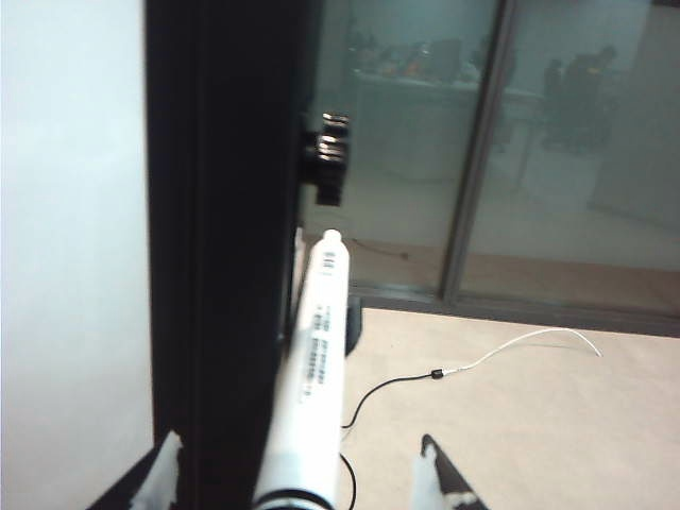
Would you say the white marker pen at (309,367) or pixel (561,155) is farther from the camera?
My answer is pixel (561,155).

checking depth order, pixel (621,373) or the black post at (224,244) nearer the camera?
It looks like the black post at (224,244) is nearer.

closer to camera: pixel (158,123) or pixel (566,97)?
Closer: pixel (158,123)

Quick check: how far is pixel (158,123) from pixel (621,373)? No need to be exact.
6 ft

Tell me the distance between the black post at (224,244) and pixel (511,477). No need to be exact.
I'd say 4 ft.

Please report the distance between the lens and pixel (511,477). No need to be exact.
Looks like 4 ft.

